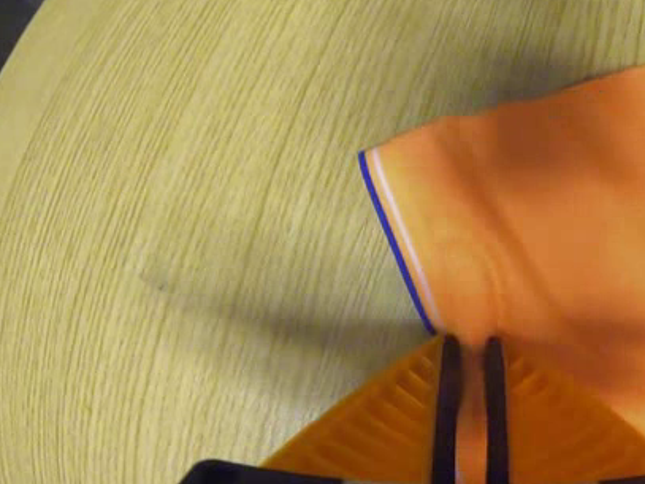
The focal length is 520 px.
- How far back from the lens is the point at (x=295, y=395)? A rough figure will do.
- About 16 cm.
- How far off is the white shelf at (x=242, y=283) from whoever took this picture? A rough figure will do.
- Not in frame.
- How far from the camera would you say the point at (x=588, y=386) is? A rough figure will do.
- About 13 cm.
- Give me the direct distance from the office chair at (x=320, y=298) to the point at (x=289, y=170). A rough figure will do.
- Not in view.
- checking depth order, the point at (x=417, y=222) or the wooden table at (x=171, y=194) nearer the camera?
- The point at (x=417, y=222).
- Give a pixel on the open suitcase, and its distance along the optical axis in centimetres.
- No open suitcase in this image.
